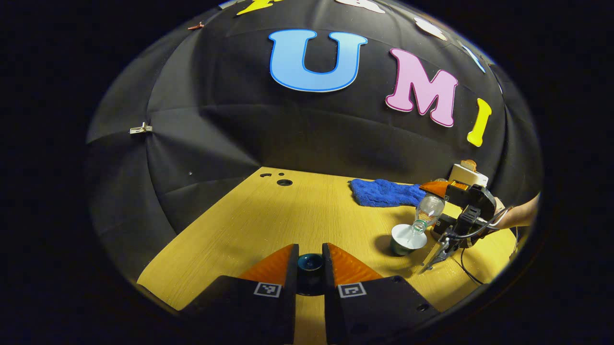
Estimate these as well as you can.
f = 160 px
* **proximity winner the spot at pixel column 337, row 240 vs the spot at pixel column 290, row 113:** The spot at pixel column 337, row 240.
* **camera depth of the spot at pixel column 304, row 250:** 24 centimeters.
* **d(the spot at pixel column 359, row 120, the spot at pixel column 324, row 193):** 30 centimeters.
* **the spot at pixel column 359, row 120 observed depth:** 47 centimeters.
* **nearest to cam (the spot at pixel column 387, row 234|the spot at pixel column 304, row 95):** The spot at pixel column 387, row 234.
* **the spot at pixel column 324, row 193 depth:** 48 centimeters.
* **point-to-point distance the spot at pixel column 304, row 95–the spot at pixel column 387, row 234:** 51 centimeters.
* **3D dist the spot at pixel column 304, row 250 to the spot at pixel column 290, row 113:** 46 centimeters.
